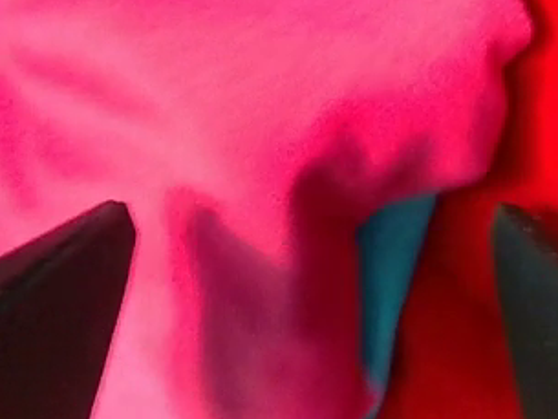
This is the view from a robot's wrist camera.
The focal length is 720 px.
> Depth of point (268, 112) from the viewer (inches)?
5.9
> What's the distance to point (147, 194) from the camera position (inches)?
6.9
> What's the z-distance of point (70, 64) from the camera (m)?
0.194
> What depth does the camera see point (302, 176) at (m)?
0.146
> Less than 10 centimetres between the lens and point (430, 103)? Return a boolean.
False
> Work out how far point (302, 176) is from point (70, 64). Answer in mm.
83
